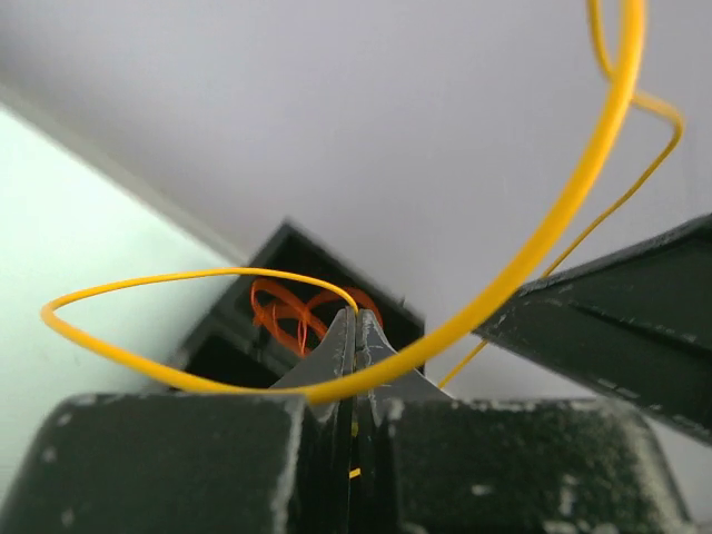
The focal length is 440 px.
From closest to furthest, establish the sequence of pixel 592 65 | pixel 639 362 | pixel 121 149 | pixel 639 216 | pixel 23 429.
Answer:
pixel 639 362 → pixel 23 429 → pixel 592 65 → pixel 639 216 → pixel 121 149

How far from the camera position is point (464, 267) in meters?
0.434

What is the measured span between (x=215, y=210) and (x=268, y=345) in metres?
0.267

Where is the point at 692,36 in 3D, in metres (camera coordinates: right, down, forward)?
(0.241, -0.166, 0.307)

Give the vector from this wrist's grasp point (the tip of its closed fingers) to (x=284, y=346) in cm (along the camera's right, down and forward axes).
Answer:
(-4.0, 2.7, 9.6)

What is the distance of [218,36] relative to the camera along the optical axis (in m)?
0.371

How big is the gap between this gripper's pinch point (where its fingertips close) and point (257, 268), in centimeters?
13.4

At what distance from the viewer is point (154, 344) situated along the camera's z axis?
0.931ft

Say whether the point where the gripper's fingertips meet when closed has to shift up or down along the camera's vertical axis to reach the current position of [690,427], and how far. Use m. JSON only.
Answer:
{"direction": "down", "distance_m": 0.026}

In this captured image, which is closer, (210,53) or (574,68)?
(574,68)

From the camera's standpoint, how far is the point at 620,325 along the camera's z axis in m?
0.137

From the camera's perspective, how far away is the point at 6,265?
0.855 feet

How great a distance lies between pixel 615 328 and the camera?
13.7cm

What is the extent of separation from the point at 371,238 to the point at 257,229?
0.402ft

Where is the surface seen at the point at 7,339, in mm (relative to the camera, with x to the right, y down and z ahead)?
(-193, 40, 235)

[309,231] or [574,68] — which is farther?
[309,231]

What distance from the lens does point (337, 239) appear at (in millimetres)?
448

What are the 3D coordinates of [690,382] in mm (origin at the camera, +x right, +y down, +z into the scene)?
(97, 33, 124)

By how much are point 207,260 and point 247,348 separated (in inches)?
5.91

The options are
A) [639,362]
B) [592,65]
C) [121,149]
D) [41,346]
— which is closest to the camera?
[639,362]

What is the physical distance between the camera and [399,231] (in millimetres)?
430

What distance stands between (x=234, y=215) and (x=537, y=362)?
37.7 centimetres

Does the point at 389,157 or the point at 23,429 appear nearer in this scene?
the point at 23,429

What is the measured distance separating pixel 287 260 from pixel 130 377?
13.9 cm

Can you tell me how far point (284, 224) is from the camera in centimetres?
32.1

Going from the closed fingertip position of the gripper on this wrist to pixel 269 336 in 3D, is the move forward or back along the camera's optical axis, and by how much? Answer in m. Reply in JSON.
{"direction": "forward", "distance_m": 0.092}

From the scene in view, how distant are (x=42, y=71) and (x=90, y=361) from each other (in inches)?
13.07
